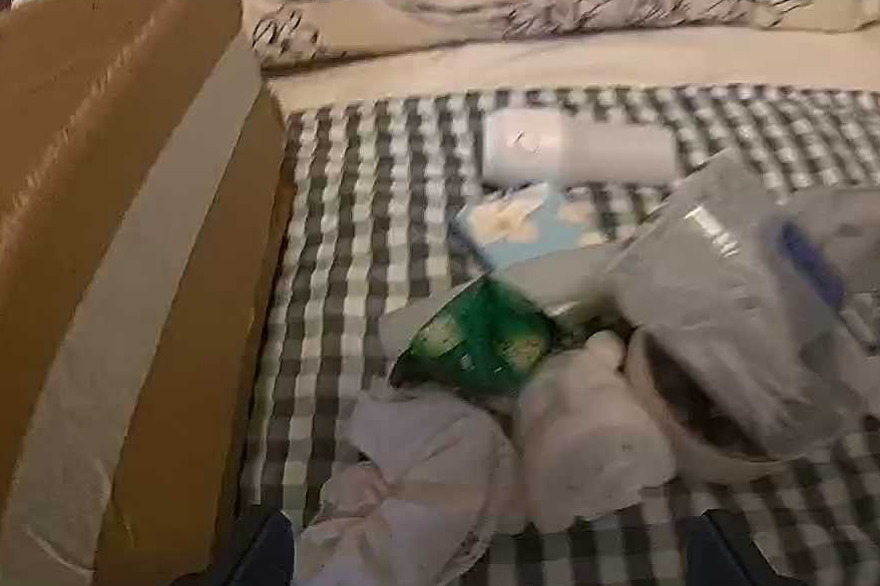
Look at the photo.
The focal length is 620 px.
Operator: Can I get the width of the white roll? Roughly is fine.
Robot: That'd be about 4 centimetres.
Operator: Which object, the white bottle or the crumpled white bag, has more distance to the camera?
Robot: The white bottle is further.
Operator: Judging from the image, how far is the crumpled white bag at pixel [410, 519] from the brown cardboard box at pixel [39, 288]? Roughly is fine.
Robot: ~12 centimetres
Operator: which is nearer, the blue floral tissue pack or the green packet
Robot: That's the green packet.
